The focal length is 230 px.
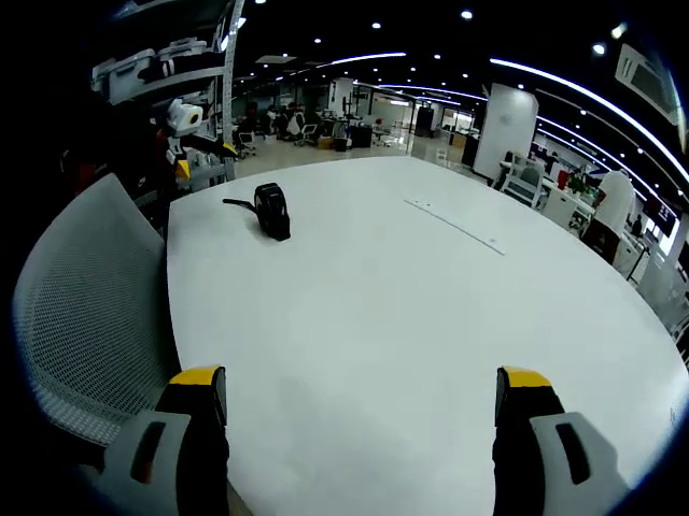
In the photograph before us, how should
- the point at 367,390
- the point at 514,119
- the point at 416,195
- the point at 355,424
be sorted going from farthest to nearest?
the point at 514,119
the point at 416,195
the point at 367,390
the point at 355,424

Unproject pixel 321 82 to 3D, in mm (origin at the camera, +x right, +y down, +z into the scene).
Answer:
(-912, -5288, 5029)

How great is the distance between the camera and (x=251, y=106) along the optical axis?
12.951 feet

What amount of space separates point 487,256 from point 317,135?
16.729 feet

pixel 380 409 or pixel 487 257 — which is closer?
pixel 380 409

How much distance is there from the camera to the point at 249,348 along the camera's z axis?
0.229 m

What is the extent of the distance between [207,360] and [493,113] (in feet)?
19.792

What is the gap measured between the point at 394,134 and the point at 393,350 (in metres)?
6.082

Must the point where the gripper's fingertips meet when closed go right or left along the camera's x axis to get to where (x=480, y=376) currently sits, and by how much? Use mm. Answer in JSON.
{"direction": "right", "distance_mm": 149}

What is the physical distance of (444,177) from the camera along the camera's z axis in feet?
2.924

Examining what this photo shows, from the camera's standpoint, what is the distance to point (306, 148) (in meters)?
4.424

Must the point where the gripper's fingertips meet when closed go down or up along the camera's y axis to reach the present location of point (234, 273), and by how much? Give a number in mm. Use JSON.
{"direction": "up", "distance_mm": 47}

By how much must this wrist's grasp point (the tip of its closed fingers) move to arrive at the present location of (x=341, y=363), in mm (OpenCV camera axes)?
(-16, 46, 105)

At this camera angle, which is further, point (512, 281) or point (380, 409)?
point (512, 281)

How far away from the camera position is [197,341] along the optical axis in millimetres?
221

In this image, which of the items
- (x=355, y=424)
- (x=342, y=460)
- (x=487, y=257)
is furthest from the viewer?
(x=487, y=257)

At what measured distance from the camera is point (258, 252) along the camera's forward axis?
370mm

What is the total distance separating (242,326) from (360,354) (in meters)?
0.146

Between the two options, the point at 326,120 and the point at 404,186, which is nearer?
the point at 404,186

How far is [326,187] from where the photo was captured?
2.073ft

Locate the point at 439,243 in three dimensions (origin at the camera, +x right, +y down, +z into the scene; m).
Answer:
(0.178, -0.043, 0.444)

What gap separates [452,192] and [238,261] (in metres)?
0.713

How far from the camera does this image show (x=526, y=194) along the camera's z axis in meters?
2.087

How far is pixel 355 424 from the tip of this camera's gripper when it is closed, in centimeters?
10.4

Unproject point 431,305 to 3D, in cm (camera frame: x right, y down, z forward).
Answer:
(11.1, 5.9, 30.7)

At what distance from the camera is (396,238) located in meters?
0.442

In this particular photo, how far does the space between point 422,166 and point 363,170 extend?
396 millimetres
